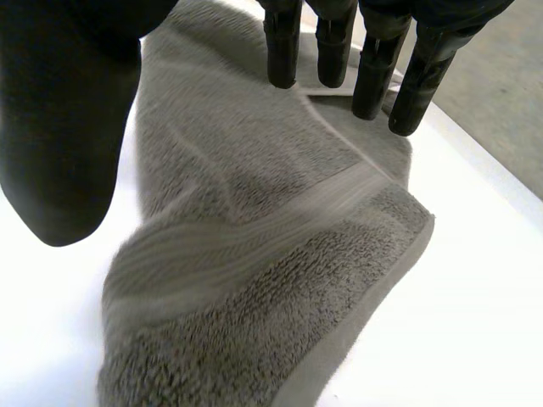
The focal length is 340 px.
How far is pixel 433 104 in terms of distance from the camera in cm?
76.2

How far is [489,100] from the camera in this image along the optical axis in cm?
67.9

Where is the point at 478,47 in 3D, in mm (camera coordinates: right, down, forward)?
(443, -326, 700)

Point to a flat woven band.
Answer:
[255, 230]

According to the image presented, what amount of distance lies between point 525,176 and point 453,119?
19.3 centimetres

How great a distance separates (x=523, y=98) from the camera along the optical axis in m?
0.63

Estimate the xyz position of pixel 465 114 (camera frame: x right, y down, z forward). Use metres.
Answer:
(0.428, -0.187, 0.721)

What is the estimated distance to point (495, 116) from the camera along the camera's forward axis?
0.67m

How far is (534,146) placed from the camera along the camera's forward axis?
0.62 metres

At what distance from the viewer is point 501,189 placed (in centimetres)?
54.5

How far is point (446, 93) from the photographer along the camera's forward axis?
75.6 centimetres

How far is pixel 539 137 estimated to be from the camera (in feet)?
2.00
